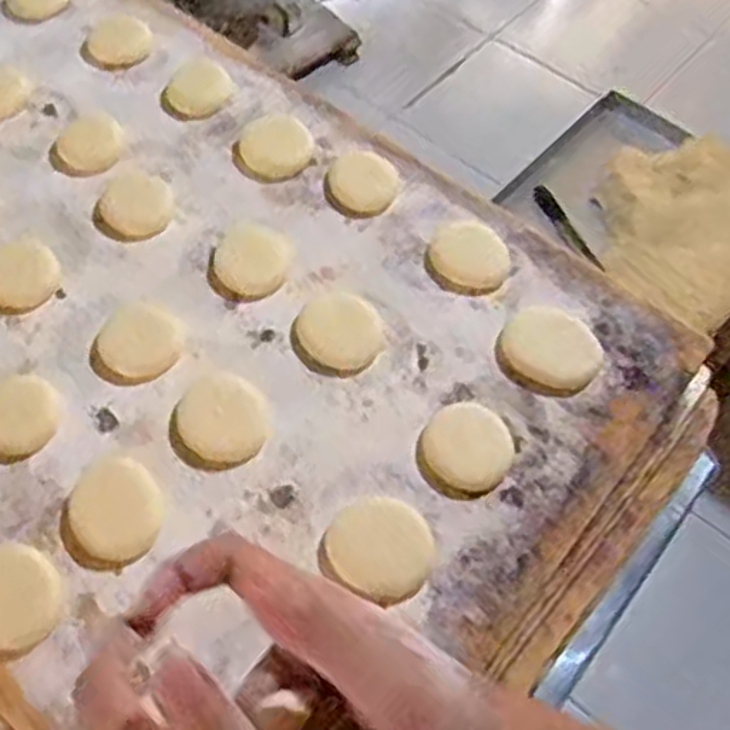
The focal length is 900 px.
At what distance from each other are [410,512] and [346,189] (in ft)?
0.76

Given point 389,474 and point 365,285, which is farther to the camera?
point 365,285

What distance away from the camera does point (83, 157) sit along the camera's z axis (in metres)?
0.61

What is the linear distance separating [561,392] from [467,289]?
89 mm

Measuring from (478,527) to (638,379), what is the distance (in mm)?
142

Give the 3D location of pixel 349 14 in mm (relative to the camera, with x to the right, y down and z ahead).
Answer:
(-44, -945, 2378)

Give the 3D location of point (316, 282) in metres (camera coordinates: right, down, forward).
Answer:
(-0.031, -0.053, 0.568)

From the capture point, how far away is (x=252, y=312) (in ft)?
1.83

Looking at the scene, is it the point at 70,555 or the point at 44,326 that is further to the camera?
the point at 44,326

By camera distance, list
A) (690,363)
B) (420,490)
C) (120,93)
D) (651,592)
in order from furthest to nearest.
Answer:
(651,592) → (120,93) → (690,363) → (420,490)

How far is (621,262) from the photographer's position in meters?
2.09

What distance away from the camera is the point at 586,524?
523mm

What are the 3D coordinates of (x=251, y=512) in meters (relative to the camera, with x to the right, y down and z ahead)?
(-0.062, 0.079, 0.491)

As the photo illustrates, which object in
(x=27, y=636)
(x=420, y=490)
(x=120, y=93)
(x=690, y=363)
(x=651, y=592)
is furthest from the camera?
(x=651, y=592)

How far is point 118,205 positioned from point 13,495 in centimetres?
20.9

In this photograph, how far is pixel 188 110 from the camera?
0.64 meters

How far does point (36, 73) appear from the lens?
64.9cm

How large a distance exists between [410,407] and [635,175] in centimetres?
172.6

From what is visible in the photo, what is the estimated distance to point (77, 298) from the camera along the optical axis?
549 mm

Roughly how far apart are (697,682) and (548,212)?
129.7cm

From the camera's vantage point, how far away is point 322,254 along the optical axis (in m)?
0.58

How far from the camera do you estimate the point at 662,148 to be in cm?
219.8

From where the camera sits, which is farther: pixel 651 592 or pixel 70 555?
pixel 651 592
